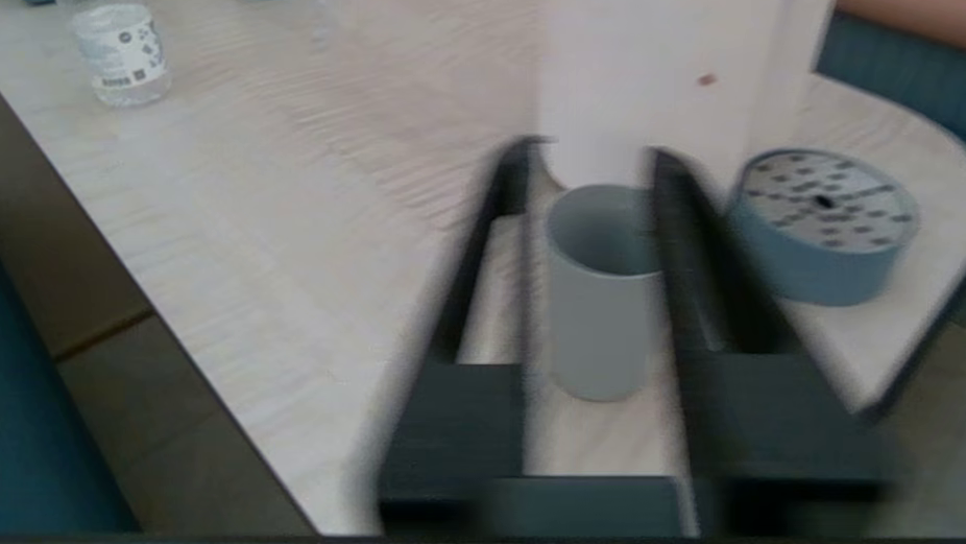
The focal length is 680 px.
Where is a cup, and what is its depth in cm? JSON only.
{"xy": [602, 291], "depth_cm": 34.0}
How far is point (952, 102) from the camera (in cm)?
127.7
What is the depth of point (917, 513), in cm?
113.7
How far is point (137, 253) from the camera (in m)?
0.504
